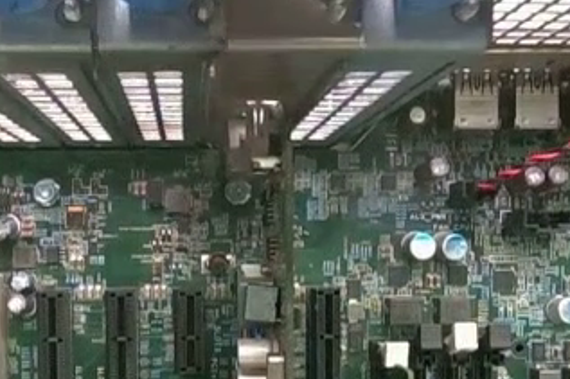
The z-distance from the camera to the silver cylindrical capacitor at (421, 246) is 21 cm.
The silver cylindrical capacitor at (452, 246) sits 21 cm from the camera.
